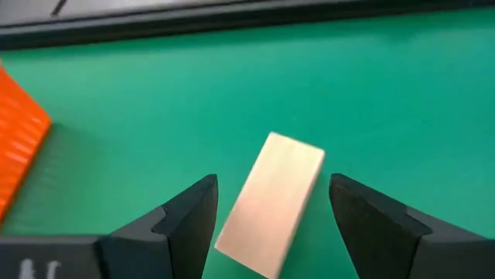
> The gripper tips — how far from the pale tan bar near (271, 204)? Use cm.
about 1.0 centimetres
